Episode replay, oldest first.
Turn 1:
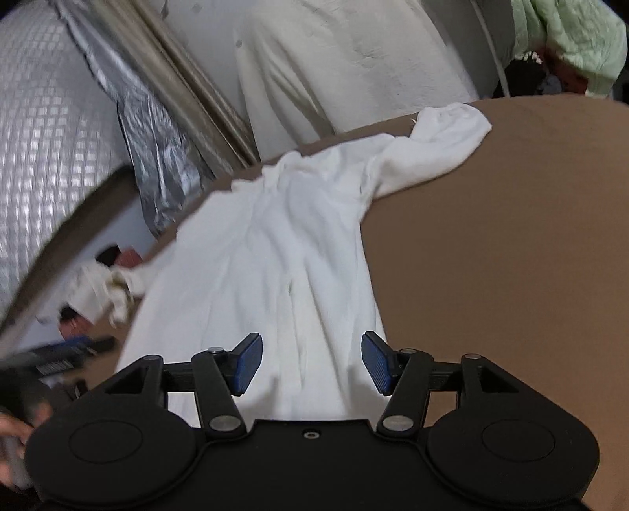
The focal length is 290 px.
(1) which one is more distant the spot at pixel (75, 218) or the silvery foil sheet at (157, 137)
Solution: silvery foil sheet at (157, 137)
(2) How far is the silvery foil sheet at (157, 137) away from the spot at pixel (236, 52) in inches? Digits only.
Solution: 22.3
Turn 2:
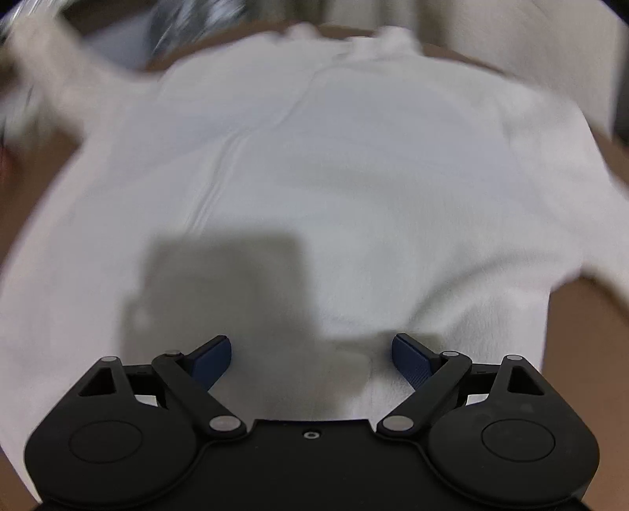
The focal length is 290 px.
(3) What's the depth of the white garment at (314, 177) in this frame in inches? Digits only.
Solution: 7.7
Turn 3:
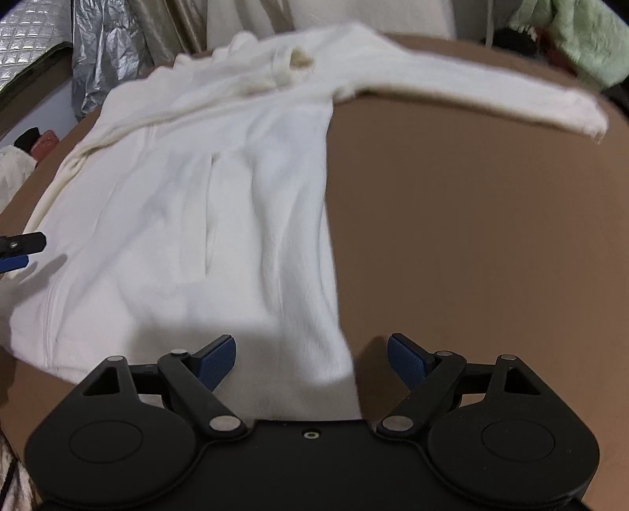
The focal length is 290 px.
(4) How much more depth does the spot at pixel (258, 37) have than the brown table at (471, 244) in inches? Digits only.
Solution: 22.2
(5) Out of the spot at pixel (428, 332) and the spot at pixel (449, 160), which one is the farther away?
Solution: spot at pixel (449, 160)
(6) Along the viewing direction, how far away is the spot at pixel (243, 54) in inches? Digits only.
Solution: 14.4
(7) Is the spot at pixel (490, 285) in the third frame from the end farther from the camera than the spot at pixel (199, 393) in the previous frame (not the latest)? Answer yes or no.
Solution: yes
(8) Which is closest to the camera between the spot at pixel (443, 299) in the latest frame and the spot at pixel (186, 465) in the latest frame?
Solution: spot at pixel (186, 465) in the latest frame
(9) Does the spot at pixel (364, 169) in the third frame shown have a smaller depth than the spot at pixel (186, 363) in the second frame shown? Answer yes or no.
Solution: no
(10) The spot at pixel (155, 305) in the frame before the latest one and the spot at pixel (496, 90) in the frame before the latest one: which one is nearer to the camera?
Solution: spot at pixel (155, 305) in the frame before the latest one
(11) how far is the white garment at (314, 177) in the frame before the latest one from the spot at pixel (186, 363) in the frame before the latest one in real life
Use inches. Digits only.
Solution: 5.8
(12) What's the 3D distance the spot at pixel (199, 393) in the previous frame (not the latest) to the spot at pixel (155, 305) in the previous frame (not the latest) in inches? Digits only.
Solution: 4.9
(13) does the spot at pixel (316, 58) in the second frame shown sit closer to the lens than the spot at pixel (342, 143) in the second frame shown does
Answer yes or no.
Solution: no
